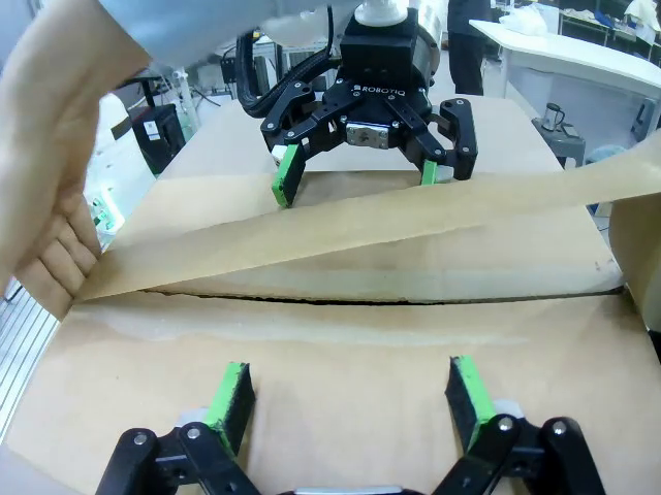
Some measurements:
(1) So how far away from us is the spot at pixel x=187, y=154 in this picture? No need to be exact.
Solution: 56 cm
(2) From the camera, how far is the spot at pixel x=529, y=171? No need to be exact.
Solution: 45 cm
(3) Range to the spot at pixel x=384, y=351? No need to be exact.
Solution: 28 cm
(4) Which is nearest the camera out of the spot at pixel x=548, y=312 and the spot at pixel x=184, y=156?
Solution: The spot at pixel x=548, y=312
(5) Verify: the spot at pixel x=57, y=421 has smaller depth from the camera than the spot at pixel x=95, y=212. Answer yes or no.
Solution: Yes
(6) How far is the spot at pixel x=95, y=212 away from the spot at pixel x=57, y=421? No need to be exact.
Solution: 49 cm
